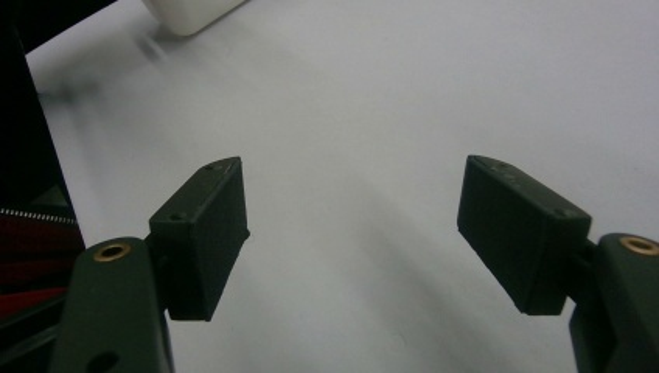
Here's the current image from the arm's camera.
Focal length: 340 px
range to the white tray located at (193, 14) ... 319 mm
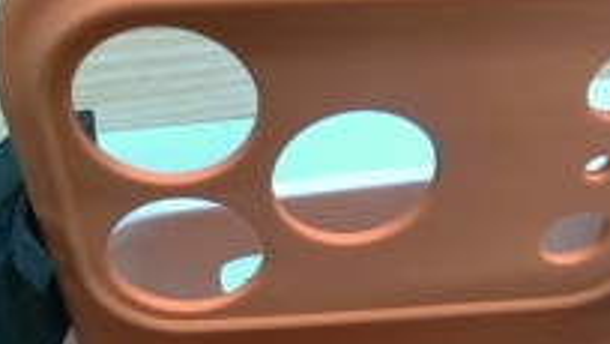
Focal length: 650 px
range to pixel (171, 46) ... 269 mm
